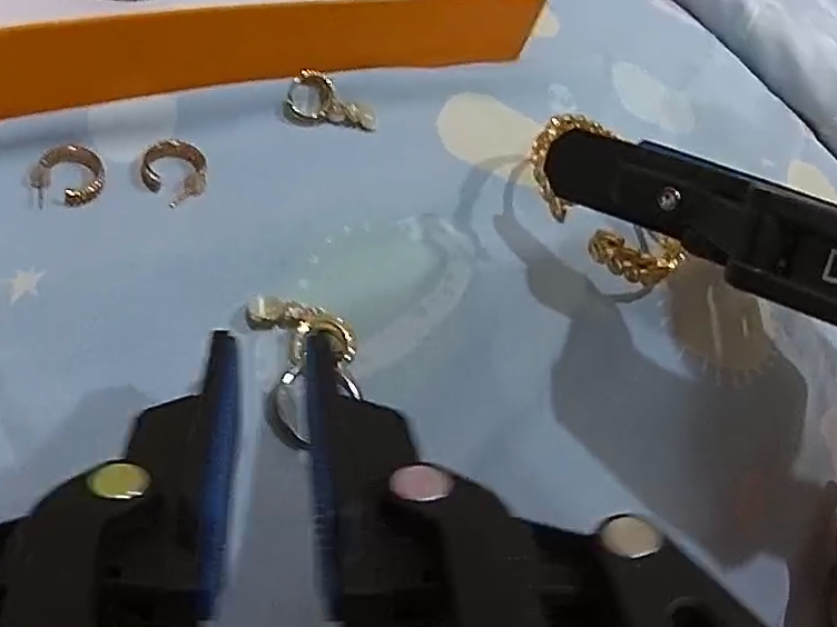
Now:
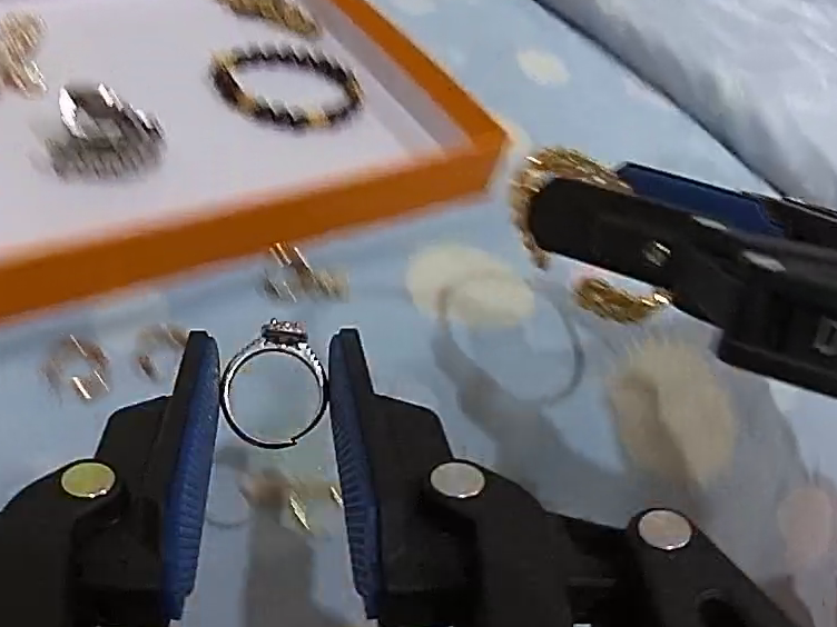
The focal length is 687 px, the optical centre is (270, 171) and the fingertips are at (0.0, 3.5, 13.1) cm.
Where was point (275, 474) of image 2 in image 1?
[286, 305]
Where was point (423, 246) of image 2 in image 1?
[455, 96]
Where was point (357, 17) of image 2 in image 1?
out of view
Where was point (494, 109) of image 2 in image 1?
out of view
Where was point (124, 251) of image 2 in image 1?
[131, 58]
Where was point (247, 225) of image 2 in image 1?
[269, 43]
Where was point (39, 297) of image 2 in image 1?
[33, 102]
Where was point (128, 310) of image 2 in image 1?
[131, 118]
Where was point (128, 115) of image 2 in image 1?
out of view
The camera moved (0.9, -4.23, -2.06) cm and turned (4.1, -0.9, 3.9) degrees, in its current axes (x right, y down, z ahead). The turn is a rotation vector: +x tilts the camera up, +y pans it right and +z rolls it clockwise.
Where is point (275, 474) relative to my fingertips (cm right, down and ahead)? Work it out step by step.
Same point in image 1: (286, 305)
Lens distortion: too large to triangulate
Estimated depth ≈ 17.9 cm
Right of the camera ≈ 0.1 cm
Down from the camera ≈ 8.5 cm
Offset = (right, down, depth) - fingertips = (0.1, 8.5, 17.9) - (0.0, 3.5, 13.1) = (0.1, 5.0, 4.8) cm
Between the fingers? no
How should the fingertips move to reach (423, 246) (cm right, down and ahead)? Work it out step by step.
Same point in image 1: (455, 96)
Lens distortion: small
Corrected for the turn = (455, 96) rotated by (-4.1, 0.9, -3.9) degrees = (462, 132)
Parallax in y = 132 - 246 = -114 px
Pixels from centre = 132 - 171 = -39 px
Depth = (focal length · move down - pixels from centre · move ahead) / parallax = (687 · (-4.23) - (-39) · (-2.06)) / (-114) = (-2906.01 - 80.34) / (-114) = -2986.35 / (-114) = 26.2 cm
Right of the camera ≈ 6.0 cm
Down from the camera ≈ 2.9 cm
Offset = (right, down, depth) - fingertips = (6.0, 2.9, 26.2) - (0.0, 3.5, 13.1) = (6.0, -0.6, 13.1) cm
Between the fingers? no
